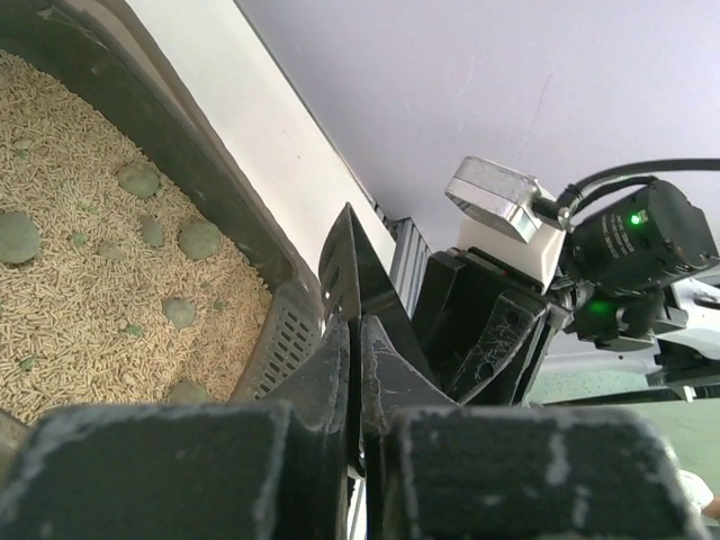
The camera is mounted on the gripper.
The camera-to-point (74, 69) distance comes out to 31 cm.
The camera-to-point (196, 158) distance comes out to 35 cm.
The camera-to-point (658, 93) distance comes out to 60 cm.
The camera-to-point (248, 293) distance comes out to 41 cm.
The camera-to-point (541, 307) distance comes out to 22 cm.
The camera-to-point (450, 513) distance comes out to 3 cm.
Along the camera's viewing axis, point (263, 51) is 57 cm out.
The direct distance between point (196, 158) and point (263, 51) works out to 29 cm.
